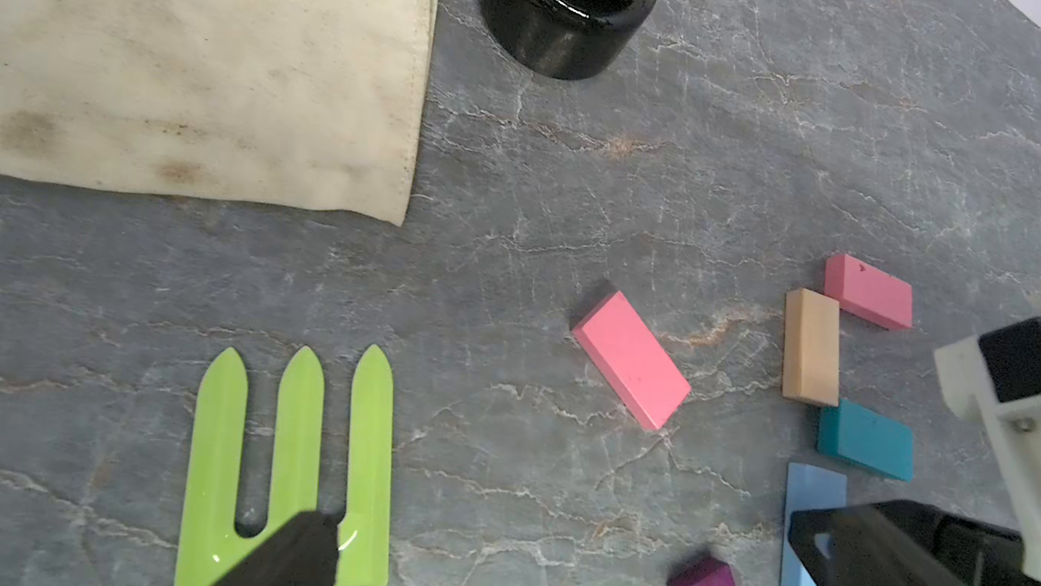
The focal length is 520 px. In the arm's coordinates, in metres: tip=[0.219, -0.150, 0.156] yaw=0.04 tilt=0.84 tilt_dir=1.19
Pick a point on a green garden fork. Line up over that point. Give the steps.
Green garden fork: pixel (297, 470)
Going straight down, the gripper lands at: (429, 461)
Error right in the picture: about -0.050 m
Error up in the picture: about -0.001 m
Picture right, in the arm's axes = (cos(yaw), sin(yaw)) = (cos(0.04), sin(0.04)) = (0.999, 0.040)
Picture up, in the arm's axes = (-sin(yaw), cos(yaw)) = (-0.040, 0.999)
Move = error right * picture right + error up * picture up = -0.050 * (0.999, 0.040) + (-0.001) * (-0.040, 0.999) = (-0.050, -0.003) m
New position = tip + move = (0.219, -0.150) + (-0.050, -0.003) = (0.169, -0.153) m
Distance to move = sqrt((-0.050)^2 + (-0.003)^2) = 0.050 m
Lined up before the move (within 0.02 m)? 0.050 >= 0.02, so no
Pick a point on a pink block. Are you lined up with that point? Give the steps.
Pink block: pixel (870, 291)
Going straight down, the gripper lands at: (429, 461)
Error right in the picture: about 0.264 m
Error up in the picture: about 0.086 m
Picture right, in the arm's axes = (cos(yaw), sin(yaw)) = (cos(0.04), sin(0.04)) = (0.999, 0.040)
Picture up, in the arm's axes = (-sin(yaw), cos(yaw)) = (-0.040, 0.999)
Move = error right * picture right + error up * picture up = 0.264 * (0.999, 0.040) + 0.086 * (-0.040, 0.999) = (0.260, 0.096) m
New position = tip + move = (0.219, -0.150) + (0.260, 0.096) = (0.479, -0.054) m
Distance to move = sqrt(0.260^2 + 0.096^2) = 0.277 m
Lined up (within 0.02 m)? 0.277 >= 0.02, so no
